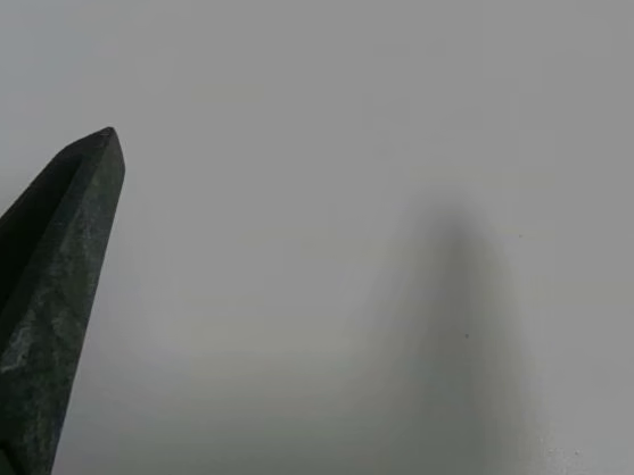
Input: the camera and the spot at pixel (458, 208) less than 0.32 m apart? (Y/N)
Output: Y
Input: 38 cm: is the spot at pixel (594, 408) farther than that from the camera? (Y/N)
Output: N
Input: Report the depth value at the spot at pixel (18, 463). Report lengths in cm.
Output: 8.2 cm
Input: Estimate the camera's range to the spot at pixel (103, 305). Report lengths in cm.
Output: 16.9 cm
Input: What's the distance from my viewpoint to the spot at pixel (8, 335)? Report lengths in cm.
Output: 8.0 cm
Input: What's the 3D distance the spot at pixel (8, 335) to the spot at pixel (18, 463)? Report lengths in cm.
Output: 1.4 cm
